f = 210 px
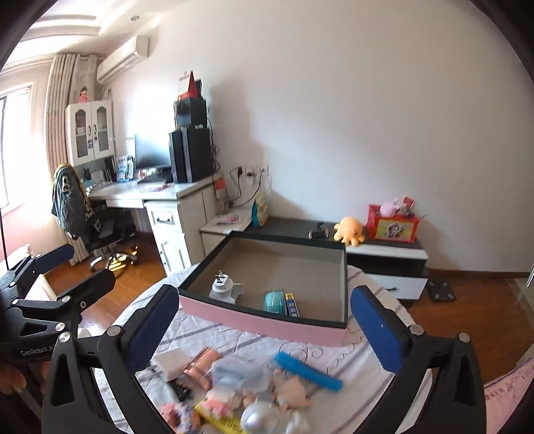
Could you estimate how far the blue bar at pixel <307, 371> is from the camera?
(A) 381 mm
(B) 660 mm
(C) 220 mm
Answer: C
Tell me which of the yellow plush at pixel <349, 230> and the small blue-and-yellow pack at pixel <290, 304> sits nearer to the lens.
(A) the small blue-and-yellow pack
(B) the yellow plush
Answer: A
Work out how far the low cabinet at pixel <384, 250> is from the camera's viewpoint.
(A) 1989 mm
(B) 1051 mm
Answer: B
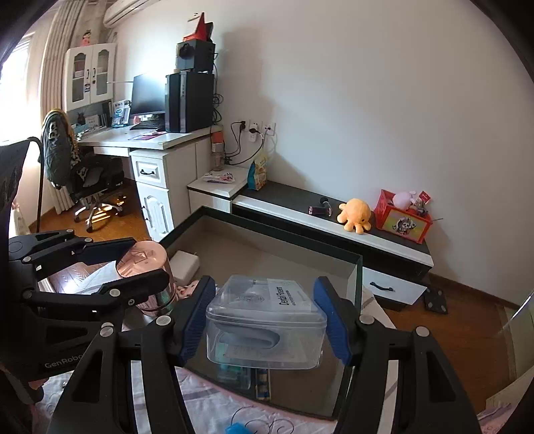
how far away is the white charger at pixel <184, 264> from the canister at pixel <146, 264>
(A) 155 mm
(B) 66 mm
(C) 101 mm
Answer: A
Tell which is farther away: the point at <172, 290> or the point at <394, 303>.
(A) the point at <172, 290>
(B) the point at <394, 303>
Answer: B
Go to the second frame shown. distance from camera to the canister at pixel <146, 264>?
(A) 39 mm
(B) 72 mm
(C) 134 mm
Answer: C
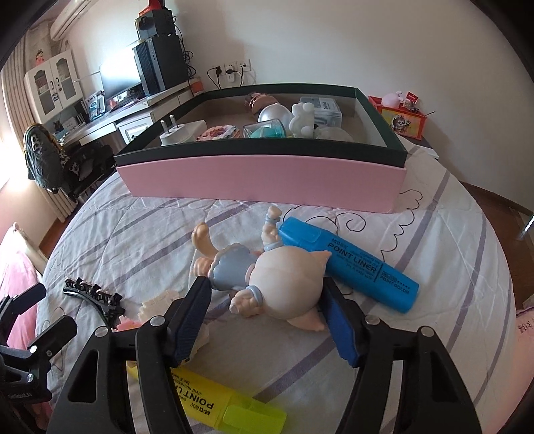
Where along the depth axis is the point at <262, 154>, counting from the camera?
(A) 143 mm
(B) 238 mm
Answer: A
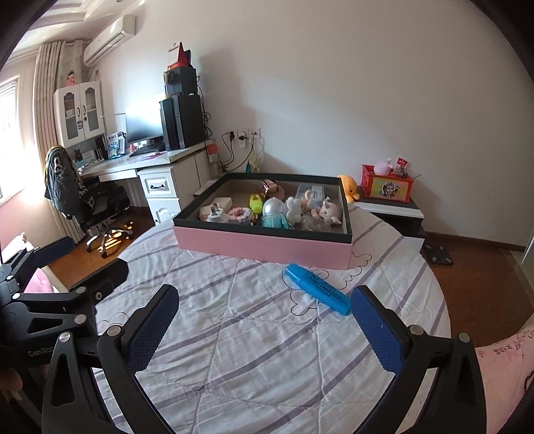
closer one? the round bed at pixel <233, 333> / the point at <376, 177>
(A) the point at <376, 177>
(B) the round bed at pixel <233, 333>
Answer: B
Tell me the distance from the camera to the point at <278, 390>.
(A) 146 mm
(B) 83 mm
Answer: A
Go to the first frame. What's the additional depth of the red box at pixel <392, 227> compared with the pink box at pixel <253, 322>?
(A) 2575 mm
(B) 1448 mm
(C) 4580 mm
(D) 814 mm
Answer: D
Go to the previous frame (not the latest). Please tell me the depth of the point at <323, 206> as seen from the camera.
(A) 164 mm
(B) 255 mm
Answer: A
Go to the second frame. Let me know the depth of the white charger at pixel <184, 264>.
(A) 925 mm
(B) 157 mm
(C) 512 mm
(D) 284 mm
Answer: D
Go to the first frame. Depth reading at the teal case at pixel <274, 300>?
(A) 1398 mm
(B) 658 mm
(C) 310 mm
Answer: C
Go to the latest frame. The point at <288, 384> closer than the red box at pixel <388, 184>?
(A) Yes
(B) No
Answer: A
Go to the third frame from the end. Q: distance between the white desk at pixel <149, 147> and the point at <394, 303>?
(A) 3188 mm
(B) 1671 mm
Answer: B
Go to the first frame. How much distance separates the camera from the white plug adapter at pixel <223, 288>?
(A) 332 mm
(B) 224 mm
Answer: A
